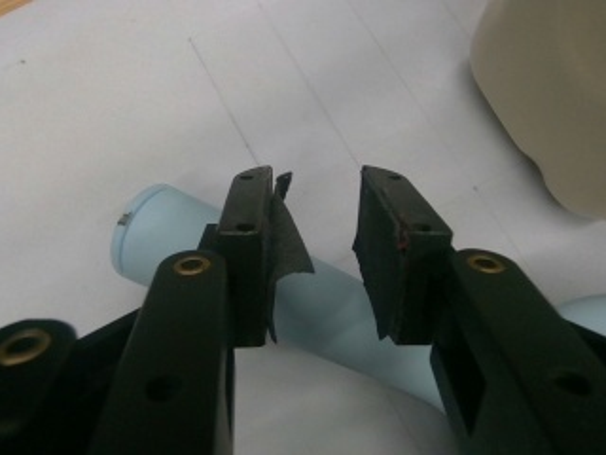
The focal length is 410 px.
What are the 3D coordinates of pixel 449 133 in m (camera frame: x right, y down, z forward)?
(0.051, -0.033, 0.143)

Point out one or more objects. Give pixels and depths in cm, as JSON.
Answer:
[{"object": "brush handle", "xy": [324, 309], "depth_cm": 10.7}]

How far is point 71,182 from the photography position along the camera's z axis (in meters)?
0.147

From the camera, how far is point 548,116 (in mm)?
114

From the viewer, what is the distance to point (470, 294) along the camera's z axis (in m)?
0.068

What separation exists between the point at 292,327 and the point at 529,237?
0.083 metres

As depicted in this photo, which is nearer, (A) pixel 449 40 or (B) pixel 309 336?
(B) pixel 309 336

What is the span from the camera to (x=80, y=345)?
0.061 m

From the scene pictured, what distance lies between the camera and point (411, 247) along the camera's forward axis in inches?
3.07

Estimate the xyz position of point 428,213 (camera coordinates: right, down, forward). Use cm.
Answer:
(2.6, -0.3, 8.5)

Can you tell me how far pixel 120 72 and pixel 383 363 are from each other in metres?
0.140

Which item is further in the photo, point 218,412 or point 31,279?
point 31,279

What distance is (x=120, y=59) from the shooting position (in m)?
0.157

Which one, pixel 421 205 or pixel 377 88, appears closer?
pixel 421 205

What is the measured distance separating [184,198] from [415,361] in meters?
0.075

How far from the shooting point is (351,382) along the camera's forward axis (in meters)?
0.128

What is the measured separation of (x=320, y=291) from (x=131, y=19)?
0.134 meters

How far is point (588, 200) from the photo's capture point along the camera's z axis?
12.1 centimetres
